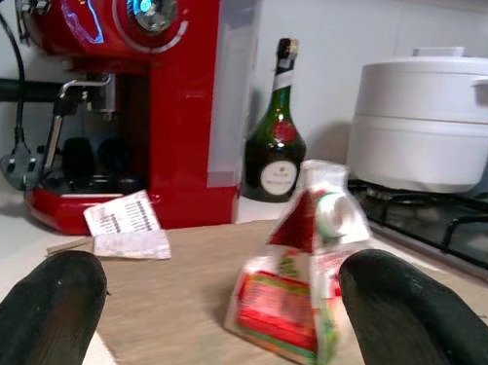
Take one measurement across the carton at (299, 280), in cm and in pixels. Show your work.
Actual size ≈ 13.1 cm
Opposite edges: (271, 351), (345, 171)
Size in the image = √((345 - 271)² + (351 - 171)²) = 195 px
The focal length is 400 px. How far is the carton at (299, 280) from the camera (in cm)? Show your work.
Depth = focal length · actual size / size in the image = 400 · 13.1 / 195 = 26.9 cm
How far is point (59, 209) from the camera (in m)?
0.44
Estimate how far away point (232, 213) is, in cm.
50.5
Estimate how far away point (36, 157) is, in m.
0.46
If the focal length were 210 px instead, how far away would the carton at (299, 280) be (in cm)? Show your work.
Depth = focal length · actual size / size in the image = 210 · 13.1 / 195 = 14.1 cm
